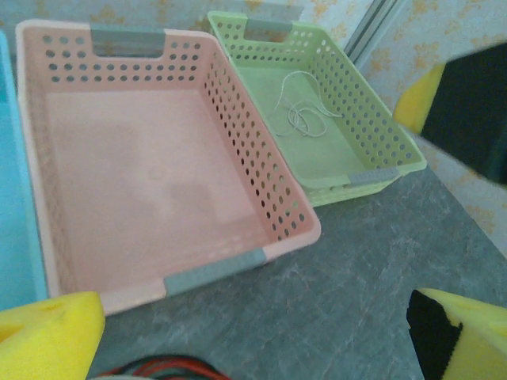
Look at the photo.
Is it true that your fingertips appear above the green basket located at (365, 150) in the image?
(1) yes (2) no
(2)
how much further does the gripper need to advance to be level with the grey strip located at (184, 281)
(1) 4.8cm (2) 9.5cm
(2)
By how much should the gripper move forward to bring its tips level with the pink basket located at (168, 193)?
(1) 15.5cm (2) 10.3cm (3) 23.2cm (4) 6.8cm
(3)
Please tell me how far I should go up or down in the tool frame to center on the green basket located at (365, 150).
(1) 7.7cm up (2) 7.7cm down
(2)
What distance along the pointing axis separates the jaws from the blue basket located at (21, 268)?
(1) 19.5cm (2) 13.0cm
(2)
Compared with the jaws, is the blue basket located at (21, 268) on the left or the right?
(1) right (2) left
(2)
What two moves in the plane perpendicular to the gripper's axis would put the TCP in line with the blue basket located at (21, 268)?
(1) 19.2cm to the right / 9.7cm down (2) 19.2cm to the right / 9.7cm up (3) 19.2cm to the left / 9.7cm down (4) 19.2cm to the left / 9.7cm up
(3)
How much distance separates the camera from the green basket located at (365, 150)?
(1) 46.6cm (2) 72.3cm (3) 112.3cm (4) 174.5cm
(1)
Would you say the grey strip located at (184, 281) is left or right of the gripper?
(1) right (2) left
(2)
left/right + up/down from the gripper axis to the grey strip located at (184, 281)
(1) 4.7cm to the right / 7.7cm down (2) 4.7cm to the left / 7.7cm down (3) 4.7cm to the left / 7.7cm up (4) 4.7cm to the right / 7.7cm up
(2)
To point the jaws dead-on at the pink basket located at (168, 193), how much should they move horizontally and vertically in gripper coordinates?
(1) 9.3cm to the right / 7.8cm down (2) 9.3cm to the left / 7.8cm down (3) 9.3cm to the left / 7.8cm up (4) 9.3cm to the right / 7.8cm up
(2)
